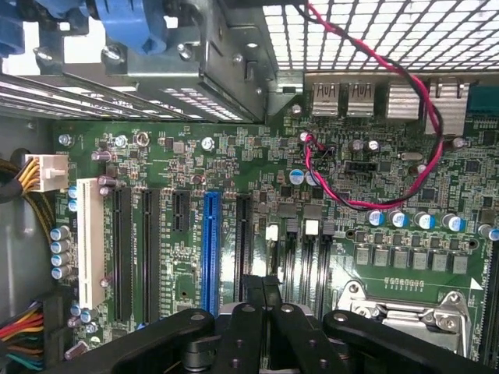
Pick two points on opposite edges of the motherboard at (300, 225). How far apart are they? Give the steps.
True span ≈ 26.9 cm
Endpoints: (56, 217), (478, 231)
Apparent span = √((478 - 56)² + (231 - 217)²) = 422 px
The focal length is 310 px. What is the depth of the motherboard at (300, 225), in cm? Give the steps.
Depth = focal length · true span / apparent span = 310 · 26.9 / 422 = 19.8 cm
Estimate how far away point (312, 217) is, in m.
0.17
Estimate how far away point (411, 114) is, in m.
0.14
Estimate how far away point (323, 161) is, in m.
0.18
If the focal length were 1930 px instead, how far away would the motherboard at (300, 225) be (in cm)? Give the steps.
Depth = focal length · true span / apparent span = 1930 · 26.9 / 422 = 123.0 cm
